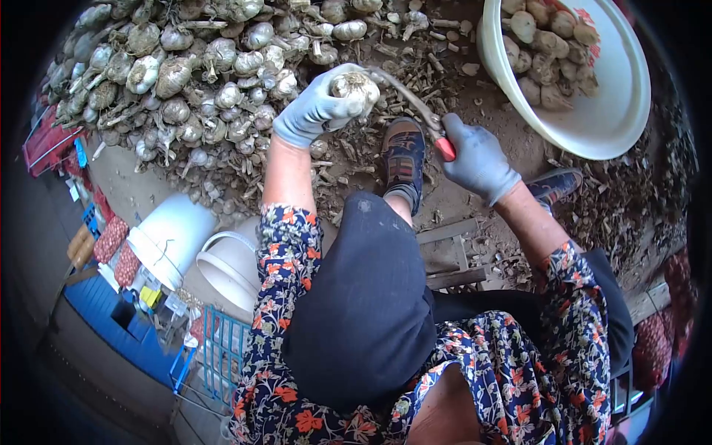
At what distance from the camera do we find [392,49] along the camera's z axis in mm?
320

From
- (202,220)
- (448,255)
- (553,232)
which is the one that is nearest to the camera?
(553,232)

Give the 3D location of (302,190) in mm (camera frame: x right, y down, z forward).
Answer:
(-75, -55, 306)

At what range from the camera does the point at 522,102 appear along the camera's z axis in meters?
0.16

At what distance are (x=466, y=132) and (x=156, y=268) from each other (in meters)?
0.93

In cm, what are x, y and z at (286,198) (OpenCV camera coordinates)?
(-9.3, -4.2, 29.0)

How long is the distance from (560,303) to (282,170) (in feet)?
1.35

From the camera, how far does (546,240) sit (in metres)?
0.21

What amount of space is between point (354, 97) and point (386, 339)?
0.24m

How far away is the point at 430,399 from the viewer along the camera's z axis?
0.527ft

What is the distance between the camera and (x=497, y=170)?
23.6cm

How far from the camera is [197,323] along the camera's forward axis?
2651 millimetres

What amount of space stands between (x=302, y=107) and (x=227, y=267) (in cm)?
55.3

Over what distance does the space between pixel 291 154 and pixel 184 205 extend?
689 millimetres

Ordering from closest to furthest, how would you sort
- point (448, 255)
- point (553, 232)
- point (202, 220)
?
point (553, 232), point (448, 255), point (202, 220)

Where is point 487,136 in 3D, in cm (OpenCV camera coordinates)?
(16.1, -11.6, 23.0)

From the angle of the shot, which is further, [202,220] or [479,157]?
[202,220]

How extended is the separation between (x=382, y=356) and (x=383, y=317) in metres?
0.03

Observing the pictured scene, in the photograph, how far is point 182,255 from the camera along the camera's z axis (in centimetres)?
65.6

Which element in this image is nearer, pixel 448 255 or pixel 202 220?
pixel 448 255

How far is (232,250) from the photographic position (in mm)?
650

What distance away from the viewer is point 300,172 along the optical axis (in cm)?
29.9
